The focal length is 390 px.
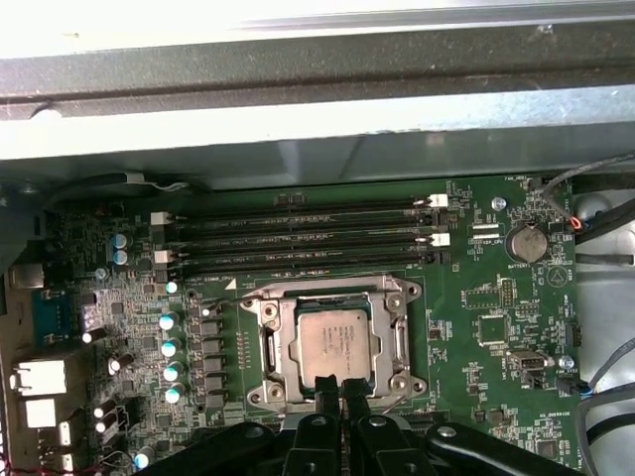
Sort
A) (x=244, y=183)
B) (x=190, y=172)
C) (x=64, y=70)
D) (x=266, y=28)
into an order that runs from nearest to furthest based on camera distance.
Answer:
(x=64, y=70)
(x=190, y=172)
(x=244, y=183)
(x=266, y=28)

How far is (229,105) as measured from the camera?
7.4cm

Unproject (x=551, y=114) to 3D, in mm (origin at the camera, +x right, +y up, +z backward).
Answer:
(45, 25, -75)

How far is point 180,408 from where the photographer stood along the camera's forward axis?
0.736 feet

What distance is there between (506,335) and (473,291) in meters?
0.03

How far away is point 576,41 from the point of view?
0.237ft

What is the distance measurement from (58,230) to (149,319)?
0.07m

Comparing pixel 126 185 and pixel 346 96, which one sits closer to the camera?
pixel 346 96

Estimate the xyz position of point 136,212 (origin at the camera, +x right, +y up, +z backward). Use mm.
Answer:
(-102, 17, -221)

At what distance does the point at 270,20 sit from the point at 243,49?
188 millimetres

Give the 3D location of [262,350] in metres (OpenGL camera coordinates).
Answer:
(-0.030, -0.059, -0.215)

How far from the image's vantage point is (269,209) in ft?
0.72

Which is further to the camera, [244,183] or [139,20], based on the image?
[139,20]

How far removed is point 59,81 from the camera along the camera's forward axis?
0.07 meters

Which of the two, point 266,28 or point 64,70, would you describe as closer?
point 64,70

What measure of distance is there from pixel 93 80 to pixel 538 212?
22.7cm

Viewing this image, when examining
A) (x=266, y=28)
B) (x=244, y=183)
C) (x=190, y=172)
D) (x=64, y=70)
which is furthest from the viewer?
(x=266, y=28)

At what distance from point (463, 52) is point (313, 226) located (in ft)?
0.50

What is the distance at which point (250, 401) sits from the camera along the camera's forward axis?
0.732 feet

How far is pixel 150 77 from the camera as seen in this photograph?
7.2 centimetres

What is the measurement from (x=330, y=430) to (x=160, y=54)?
0.318ft

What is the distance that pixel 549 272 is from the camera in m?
0.23

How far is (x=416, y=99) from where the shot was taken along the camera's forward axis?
74 mm
